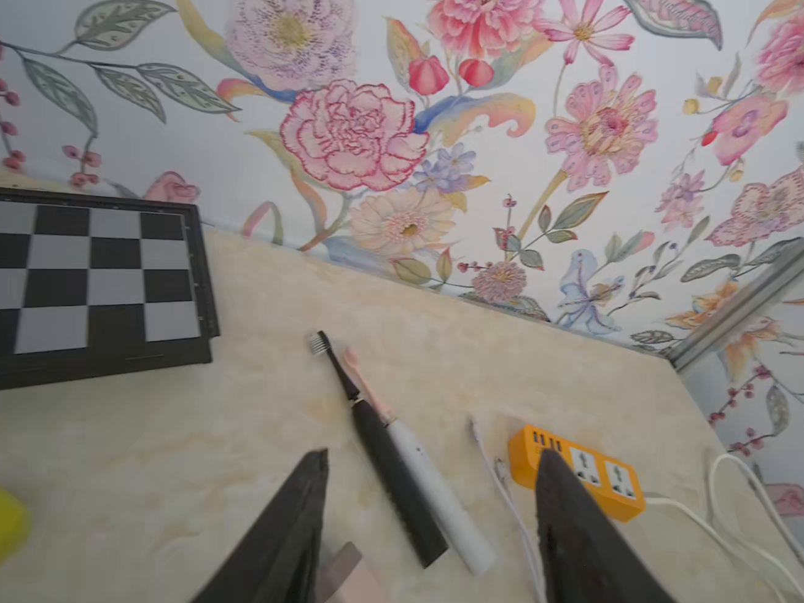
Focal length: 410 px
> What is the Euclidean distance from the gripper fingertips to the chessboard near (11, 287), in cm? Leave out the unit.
35.9
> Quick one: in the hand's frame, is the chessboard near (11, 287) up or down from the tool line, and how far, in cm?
down 7.2
